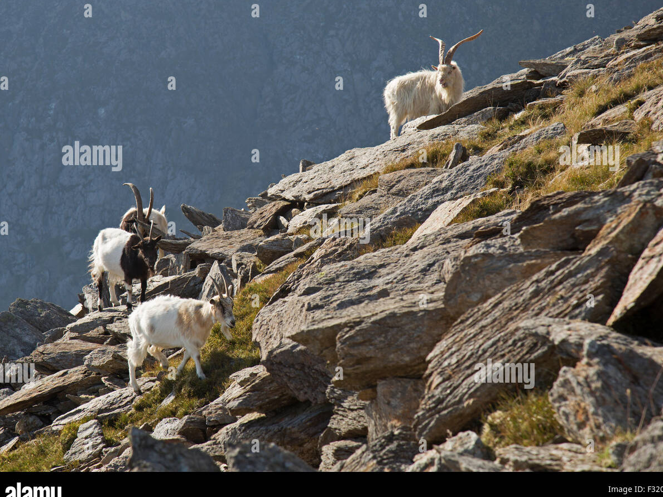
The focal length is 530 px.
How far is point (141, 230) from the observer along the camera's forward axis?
56.8ft

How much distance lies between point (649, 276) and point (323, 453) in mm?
4016

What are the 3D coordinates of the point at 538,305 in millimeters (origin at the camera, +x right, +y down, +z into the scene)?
(1974, 547, 5018)

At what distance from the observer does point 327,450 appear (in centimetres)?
624

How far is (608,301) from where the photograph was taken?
4.70 metres

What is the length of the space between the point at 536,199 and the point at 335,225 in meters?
6.52

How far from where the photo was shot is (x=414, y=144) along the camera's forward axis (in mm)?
15783

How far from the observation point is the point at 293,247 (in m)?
13.2

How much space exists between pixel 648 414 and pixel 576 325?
0.91 metres

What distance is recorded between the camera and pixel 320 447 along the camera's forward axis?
687 centimetres

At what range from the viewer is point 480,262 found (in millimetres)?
5774

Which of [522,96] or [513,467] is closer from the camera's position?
[513,467]

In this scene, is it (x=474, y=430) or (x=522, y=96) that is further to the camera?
(x=522, y=96)

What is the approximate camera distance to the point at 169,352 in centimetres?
1318

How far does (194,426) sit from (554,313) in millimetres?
6024

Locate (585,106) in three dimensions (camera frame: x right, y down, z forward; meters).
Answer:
(5.75, -3.22, 11.96)

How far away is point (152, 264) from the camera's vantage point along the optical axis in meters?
15.8

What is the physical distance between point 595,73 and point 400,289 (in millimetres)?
11267

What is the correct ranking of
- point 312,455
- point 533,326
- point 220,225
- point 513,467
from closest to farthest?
point 513,467, point 533,326, point 312,455, point 220,225

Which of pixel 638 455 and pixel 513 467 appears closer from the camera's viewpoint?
pixel 638 455

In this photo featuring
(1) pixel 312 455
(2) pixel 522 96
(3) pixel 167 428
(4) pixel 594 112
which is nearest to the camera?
(1) pixel 312 455

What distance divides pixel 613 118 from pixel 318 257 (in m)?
6.41

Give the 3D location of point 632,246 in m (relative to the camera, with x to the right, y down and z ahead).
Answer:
(2.80, -0.02, 4.91)
